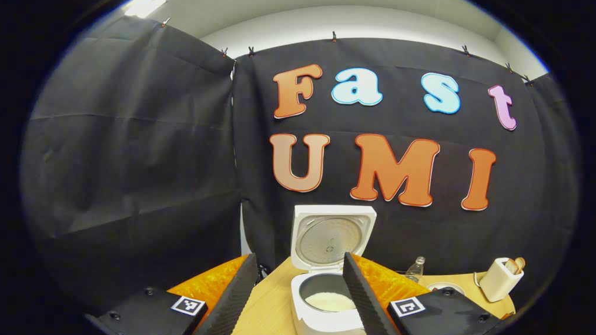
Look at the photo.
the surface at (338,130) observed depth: 812 mm.
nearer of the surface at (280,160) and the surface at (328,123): The surface at (328,123).
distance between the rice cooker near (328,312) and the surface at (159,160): 821 mm.
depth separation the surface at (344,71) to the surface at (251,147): 275 mm.
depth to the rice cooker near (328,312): 280 mm.
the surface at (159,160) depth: 622 mm.
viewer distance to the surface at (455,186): 587 mm.
